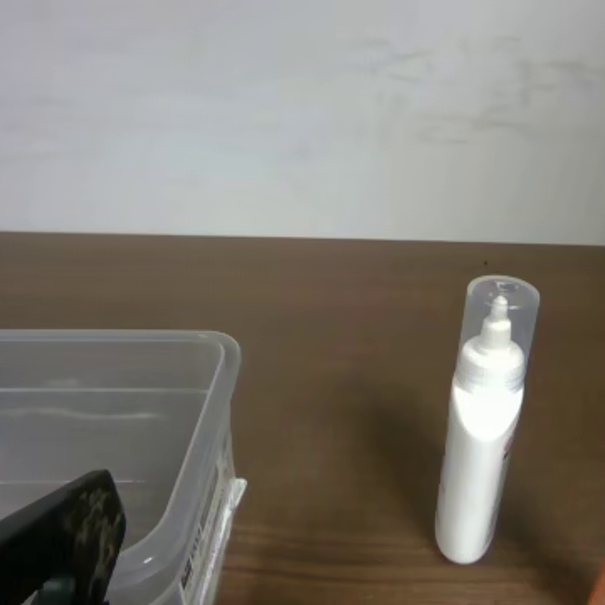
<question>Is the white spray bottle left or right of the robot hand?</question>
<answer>right</answer>
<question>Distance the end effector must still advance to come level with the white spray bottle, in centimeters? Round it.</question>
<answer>11 centimeters</answer>
